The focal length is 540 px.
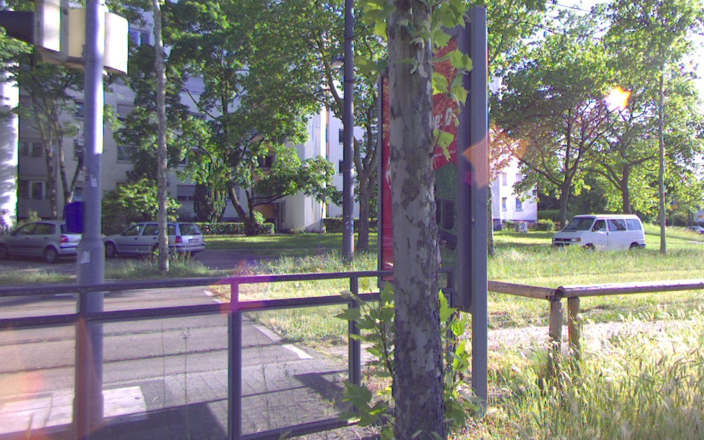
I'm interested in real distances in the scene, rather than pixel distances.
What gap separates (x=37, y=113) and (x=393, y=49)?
34.0 m

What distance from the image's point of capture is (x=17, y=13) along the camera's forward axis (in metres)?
3.38

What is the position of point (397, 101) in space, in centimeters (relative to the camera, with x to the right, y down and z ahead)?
(20, -49, 232)

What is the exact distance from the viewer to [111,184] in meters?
40.6

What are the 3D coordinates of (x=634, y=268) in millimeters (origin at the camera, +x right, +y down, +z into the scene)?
(7864, 1302, 14467)

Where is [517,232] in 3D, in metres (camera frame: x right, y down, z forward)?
(14.03, 1.00, 44.69)

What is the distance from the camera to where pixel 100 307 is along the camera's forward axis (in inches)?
345

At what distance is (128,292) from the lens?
10.5 metres

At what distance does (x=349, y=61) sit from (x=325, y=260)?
43.0 feet

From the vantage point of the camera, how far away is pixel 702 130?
32.7 metres

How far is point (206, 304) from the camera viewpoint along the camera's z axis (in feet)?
29.9

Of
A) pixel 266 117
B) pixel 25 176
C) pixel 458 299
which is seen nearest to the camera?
pixel 458 299

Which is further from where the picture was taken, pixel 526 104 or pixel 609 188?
pixel 609 188

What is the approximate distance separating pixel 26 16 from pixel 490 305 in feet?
22.8

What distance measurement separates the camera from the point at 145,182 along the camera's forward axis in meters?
38.7

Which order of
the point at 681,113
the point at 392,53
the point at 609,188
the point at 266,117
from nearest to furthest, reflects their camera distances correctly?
1. the point at 392,53
2. the point at 266,117
3. the point at 681,113
4. the point at 609,188

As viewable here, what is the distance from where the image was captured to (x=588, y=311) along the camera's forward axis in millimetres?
7939

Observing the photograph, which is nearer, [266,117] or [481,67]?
[481,67]

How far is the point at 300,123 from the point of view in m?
30.6

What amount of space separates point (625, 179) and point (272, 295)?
37447mm

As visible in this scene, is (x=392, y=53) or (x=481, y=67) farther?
(x=481, y=67)

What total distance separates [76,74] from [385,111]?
7.69 feet

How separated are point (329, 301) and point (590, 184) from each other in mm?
48873
